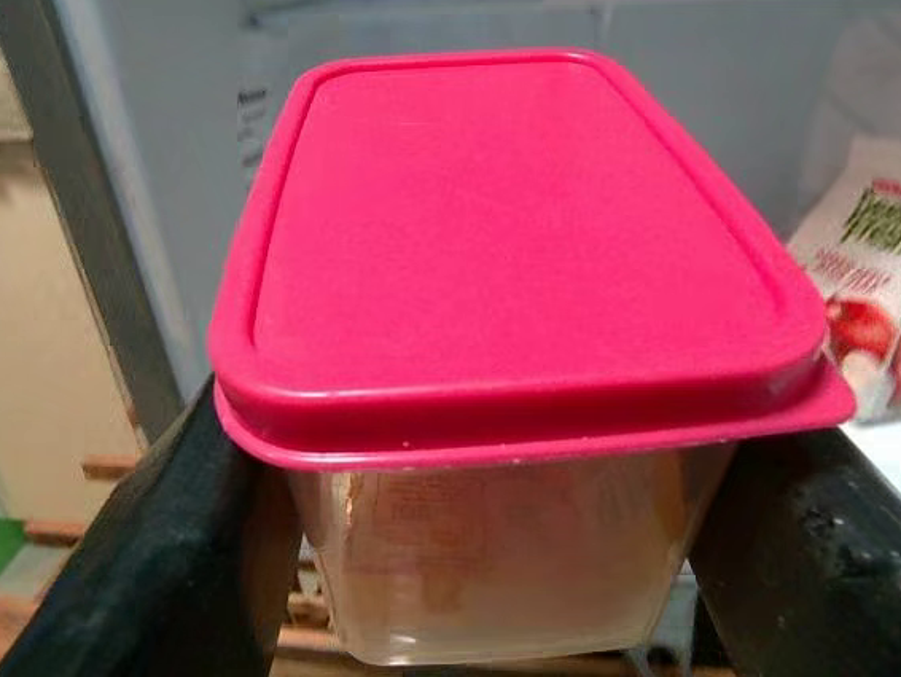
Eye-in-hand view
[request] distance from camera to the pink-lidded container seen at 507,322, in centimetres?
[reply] 6.3
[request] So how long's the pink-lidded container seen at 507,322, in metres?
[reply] 0.104
